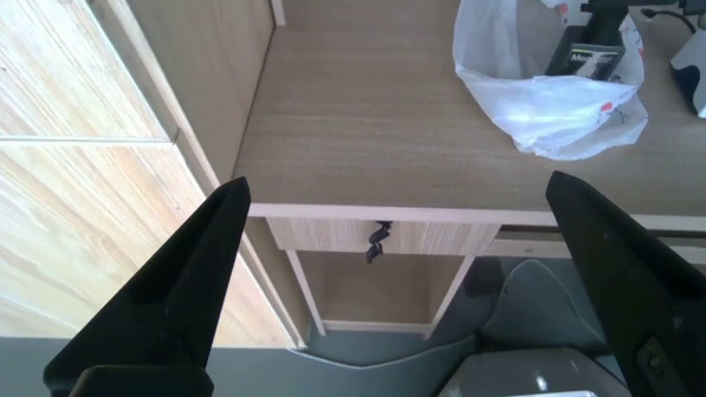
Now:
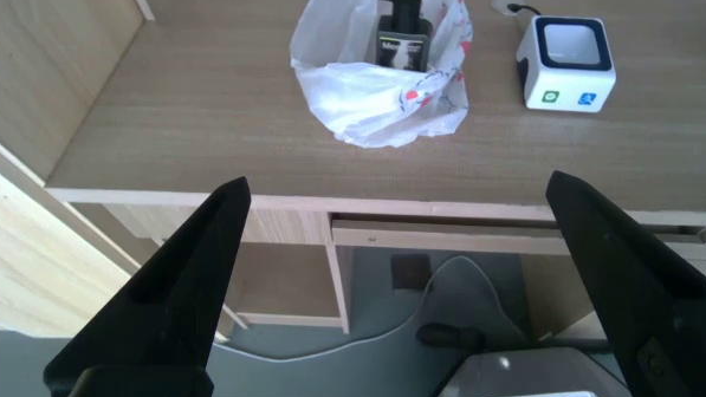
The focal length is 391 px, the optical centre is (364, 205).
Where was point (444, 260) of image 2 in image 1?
[515, 265]
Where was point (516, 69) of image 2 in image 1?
[672, 76]
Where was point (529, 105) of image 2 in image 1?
[701, 114]
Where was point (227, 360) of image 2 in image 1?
[307, 369]
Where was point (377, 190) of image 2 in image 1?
hidden
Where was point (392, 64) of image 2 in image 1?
[574, 74]
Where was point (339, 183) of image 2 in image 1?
[533, 197]
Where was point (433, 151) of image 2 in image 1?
[614, 162]
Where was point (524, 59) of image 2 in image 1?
[690, 67]
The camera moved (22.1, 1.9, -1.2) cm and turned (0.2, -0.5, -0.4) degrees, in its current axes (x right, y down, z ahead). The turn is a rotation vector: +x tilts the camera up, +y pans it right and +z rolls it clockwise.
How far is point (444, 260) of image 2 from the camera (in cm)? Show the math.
In image 1: (515, 265)
Lens distortion: small
Without the rotation = (515, 265) rotated by (-0.2, 0.5, 0.4) degrees = (519, 268)
Disparity in x = 519 − 444 = 75 px
Pixels from centre = 519 − 364 = 155 px
Depth = (focal length × move right − pixels from centre × move ahead) ÷ disparity = (391 × 22.1 − 155 × (-1.2)) ÷ 75 = (8641.1 − (-186)) ÷ 75 = 8827.1 ÷ 75 = 117.7 cm
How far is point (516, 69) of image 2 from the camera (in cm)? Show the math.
In image 1: (672, 76)
Lens distortion: small
Without the rotation = (672, 76) rotated by (-0.2, 0.5, 0.4) degrees = (678, 79)
Disparity in x = 678 − 516 = 162 px
Pixels from centre = 678 − 364 = 314 px
Depth = (focal length × move right − pixels from centre × move ahead) ÷ disparity = (391 × 22.1 − 314 × (-1.2)) ÷ 162 = (8641.1 − (-376.8)) ÷ 162 = 9017.9 ÷ 162 = 55.7 cm
